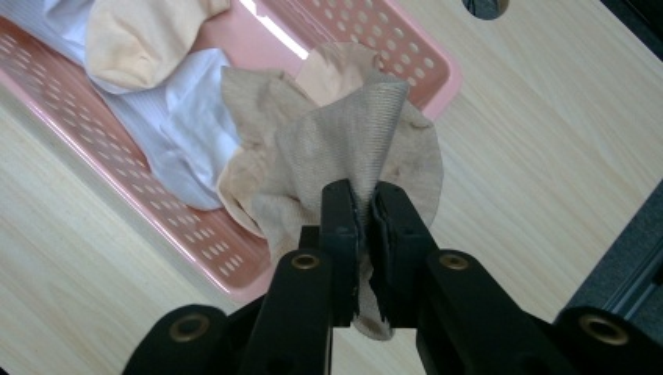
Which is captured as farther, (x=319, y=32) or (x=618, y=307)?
(x=618, y=307)

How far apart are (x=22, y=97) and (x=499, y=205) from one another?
361mm

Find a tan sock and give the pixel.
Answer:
(352, 147)

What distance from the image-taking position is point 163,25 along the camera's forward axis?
0.822 feet

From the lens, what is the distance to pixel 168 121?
24.1 cm

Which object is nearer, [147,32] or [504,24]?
[147,32]

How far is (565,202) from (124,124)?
0.397 m

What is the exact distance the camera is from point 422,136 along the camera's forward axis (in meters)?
0.154

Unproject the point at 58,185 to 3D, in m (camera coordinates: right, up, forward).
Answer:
(-0.219, 0.003, 0.271)

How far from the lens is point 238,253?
0.868 feet

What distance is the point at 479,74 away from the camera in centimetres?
31.7

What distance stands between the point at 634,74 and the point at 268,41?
359 millimetres

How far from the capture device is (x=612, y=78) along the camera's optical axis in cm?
33.3

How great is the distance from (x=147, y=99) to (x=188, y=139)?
0.209ft

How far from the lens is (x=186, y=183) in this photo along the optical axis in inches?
10.77

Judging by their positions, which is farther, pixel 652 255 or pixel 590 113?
pixel 652 255

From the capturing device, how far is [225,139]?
27.7cm

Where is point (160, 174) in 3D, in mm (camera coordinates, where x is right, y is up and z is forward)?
(-129, 11, 258)
